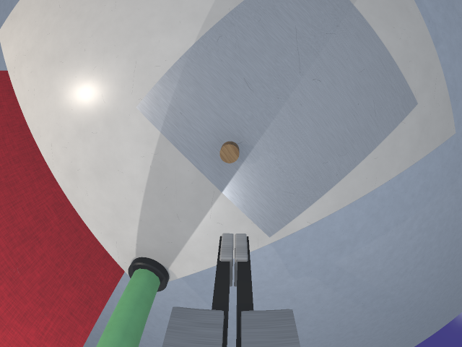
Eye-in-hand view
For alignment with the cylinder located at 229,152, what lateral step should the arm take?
left: 0.8 centimeters
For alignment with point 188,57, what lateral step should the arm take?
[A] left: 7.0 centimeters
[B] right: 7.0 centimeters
A
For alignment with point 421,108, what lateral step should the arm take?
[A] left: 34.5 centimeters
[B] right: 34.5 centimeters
B
